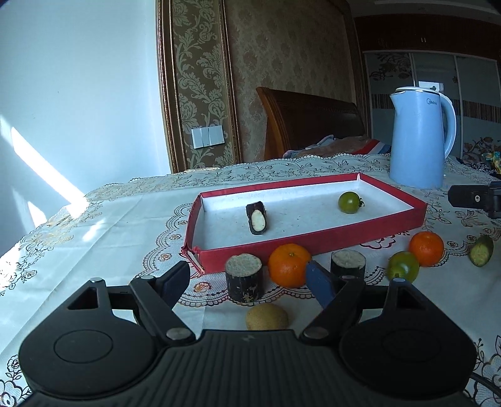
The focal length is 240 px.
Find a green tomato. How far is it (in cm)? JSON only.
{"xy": [349, 203], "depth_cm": 32.1}
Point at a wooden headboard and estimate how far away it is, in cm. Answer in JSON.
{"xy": [310, 122], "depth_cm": 155.8}
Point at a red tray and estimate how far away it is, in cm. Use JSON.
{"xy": [313, 241], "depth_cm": 23.7}
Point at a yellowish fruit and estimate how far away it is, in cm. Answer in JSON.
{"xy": [267, 318], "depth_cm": 15.6}
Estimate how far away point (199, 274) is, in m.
0.24
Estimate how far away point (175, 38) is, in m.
0.79
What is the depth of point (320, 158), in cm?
72.2
